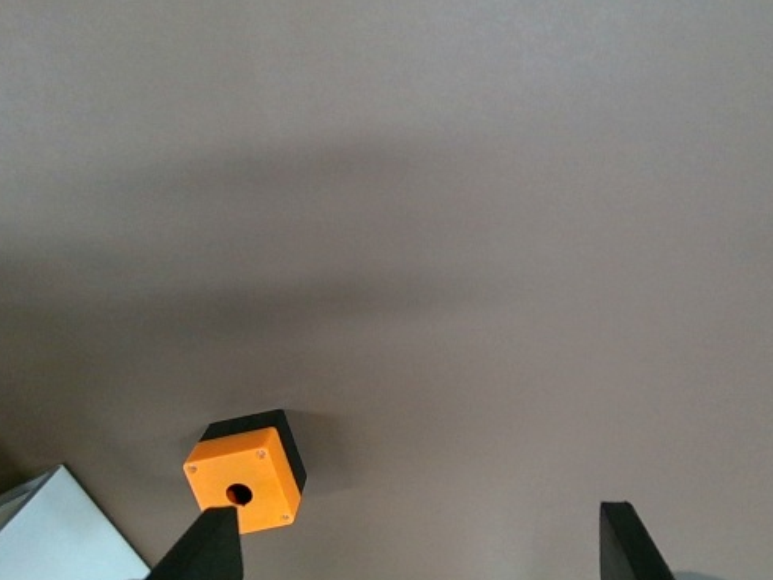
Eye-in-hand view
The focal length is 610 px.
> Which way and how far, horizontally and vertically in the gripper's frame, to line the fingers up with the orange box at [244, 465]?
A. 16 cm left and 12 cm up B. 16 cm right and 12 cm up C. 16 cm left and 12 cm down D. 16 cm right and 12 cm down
C. 16 cm left and 12 cm down
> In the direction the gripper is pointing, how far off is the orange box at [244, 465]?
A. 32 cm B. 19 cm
A. 32 cm
